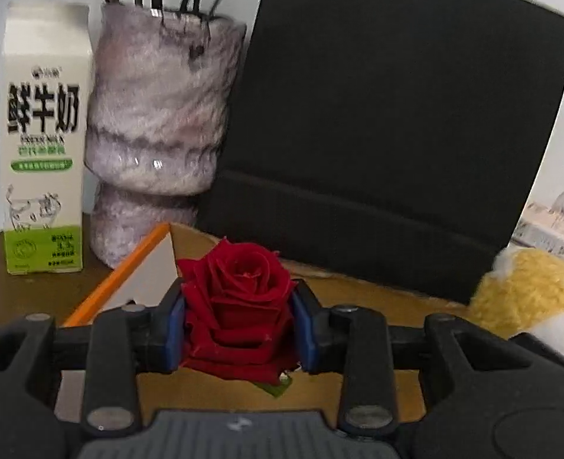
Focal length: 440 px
(1) i need the depth for the spot at <385, 118>
I need it in inches.
Solution: approximately 12.7 inches
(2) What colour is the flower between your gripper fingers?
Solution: The flower is deep red.
(3) What's the range from the camera to the spot at <149, 278>? I need it in inches.
Solution: approximately 12.8 inches
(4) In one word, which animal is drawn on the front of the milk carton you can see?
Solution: Cow
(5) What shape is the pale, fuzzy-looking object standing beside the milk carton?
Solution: Roughly cylindrical
(6) How much distance separates the camera from the milk carton at <46, 142>? I need it in inches.
Solution: approximately 12.0 inches
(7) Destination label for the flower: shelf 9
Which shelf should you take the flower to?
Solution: Shelf 9
